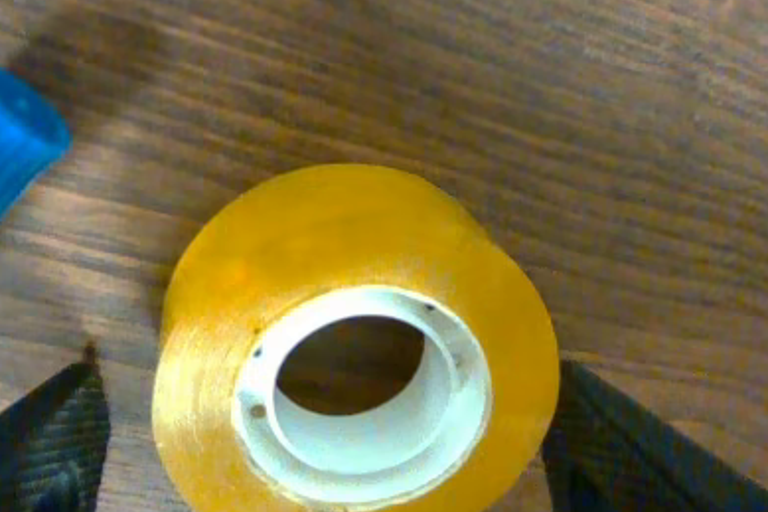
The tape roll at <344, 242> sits 0.031m from the gripper's fingertips.
